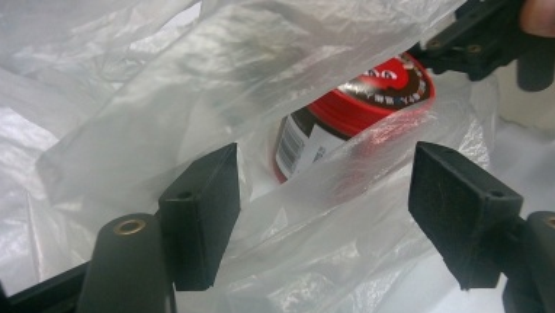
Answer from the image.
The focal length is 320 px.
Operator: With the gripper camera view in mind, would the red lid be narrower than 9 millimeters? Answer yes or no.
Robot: no
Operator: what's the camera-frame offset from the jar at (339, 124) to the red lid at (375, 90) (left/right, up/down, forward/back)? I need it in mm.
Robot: 15 millimeters right, 14 millimeters up, 4 millimeters back
